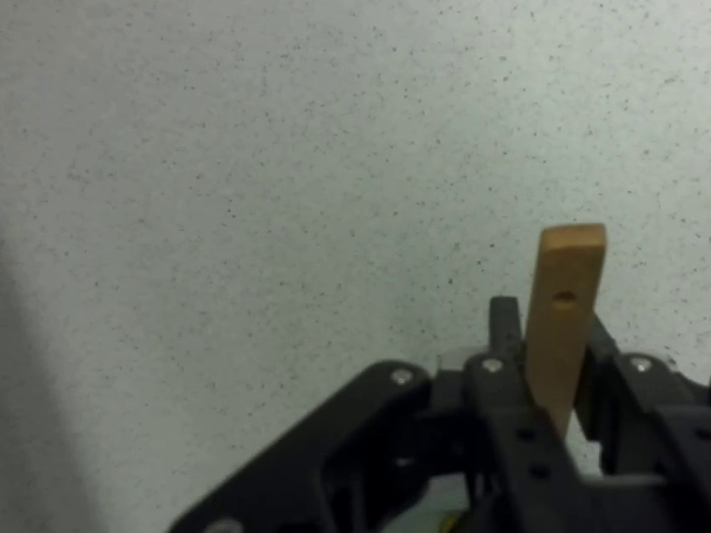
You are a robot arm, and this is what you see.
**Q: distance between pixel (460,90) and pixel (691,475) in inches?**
9.7

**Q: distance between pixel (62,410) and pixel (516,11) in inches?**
14.0

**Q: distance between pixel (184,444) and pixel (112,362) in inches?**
2.6

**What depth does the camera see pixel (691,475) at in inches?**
3.3

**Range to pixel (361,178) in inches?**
12.7

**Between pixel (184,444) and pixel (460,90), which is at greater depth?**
pixel (184,444)

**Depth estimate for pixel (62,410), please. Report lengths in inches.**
16.2

